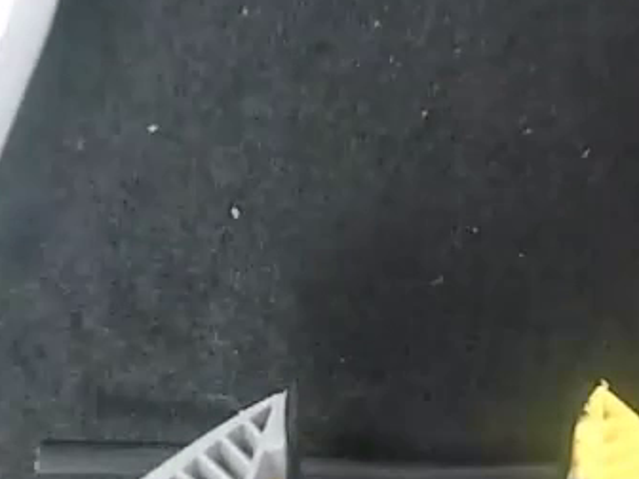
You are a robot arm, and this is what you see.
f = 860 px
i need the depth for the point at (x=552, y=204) about 5.5 in
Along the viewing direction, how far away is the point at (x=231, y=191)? about 5.5 in
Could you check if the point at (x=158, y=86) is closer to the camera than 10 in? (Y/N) Y
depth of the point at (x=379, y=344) about 5.6 in
